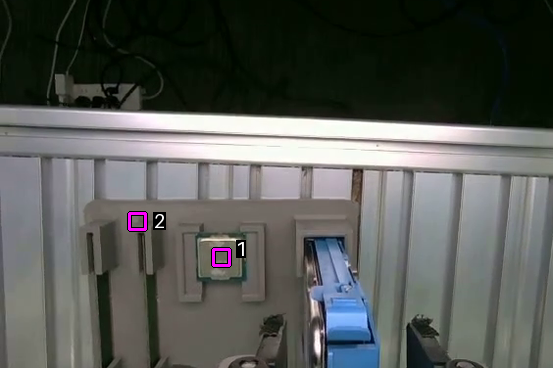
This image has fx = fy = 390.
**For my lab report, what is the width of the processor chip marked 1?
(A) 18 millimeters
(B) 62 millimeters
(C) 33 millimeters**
C

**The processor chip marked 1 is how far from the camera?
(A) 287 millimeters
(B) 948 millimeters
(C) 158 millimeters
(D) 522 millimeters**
A

